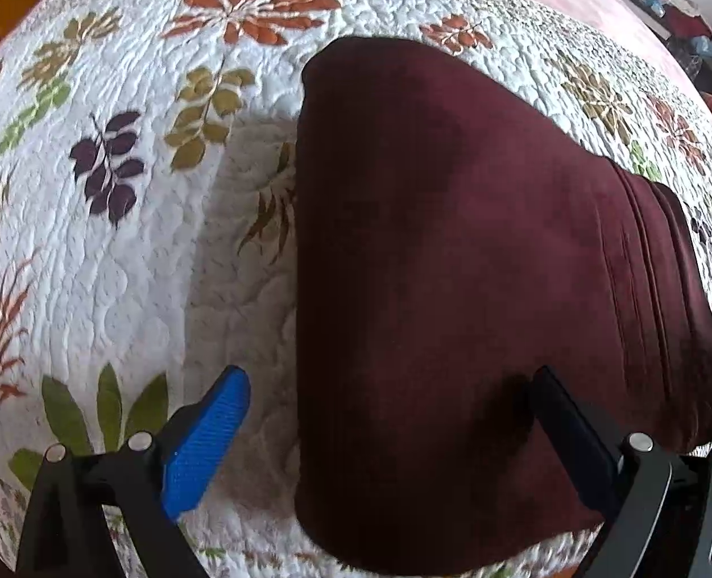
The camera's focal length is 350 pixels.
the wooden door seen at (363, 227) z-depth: wooden door not visible
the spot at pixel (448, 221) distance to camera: 122 mm
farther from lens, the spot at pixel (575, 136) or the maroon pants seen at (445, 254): the spot at pixel (575, 136)
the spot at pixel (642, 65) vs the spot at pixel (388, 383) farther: the spot at pixel (642, 65)
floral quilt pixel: (103, 254)
